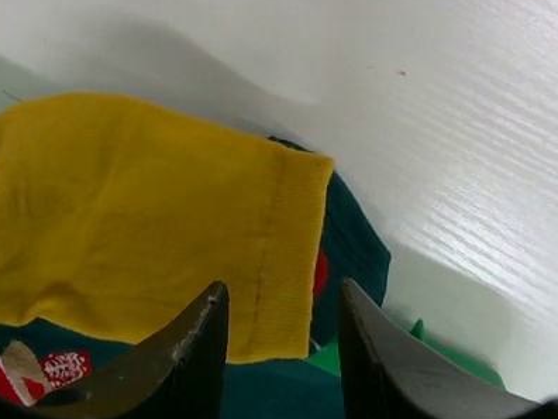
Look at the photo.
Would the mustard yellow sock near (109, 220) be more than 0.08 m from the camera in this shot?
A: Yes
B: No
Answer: A: Yes
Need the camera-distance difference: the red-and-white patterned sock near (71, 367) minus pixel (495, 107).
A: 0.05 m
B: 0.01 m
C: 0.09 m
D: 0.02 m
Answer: A: 0.05 m
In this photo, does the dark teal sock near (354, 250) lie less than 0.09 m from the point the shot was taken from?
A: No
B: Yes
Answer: A: No
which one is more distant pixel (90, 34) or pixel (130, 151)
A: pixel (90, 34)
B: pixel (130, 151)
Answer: A: pixel (90, 34)
